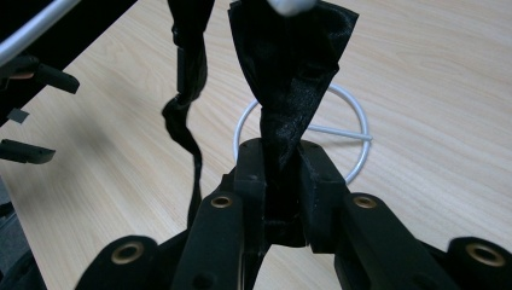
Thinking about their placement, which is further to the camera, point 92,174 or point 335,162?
point 92,174

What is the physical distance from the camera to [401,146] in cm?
23.4

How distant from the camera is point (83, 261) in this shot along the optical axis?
0.280 metres

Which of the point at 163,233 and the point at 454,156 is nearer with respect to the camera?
the point at 454,156

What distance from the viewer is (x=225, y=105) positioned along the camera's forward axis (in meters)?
0.313

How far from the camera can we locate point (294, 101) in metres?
0.084

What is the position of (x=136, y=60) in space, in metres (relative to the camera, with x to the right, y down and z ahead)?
(-0.183, -0.129, 0.404)

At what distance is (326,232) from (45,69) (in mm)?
348

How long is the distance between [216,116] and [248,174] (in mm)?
240

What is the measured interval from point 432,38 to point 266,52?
27.6 centimetres

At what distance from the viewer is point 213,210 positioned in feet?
0.222

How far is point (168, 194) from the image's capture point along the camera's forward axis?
284 millimetres

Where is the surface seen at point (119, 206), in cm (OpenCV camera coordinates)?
(-15.5, 7.0, 29.7)

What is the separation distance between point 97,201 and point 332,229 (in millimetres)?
318

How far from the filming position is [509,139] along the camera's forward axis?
212mm

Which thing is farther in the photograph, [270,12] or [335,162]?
[335,162]

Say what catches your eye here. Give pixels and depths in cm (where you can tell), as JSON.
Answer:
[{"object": "cloth", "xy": [290, 67], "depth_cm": 8.0}, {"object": "base ring", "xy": [355, 150]}]

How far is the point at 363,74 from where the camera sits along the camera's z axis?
27.7cm
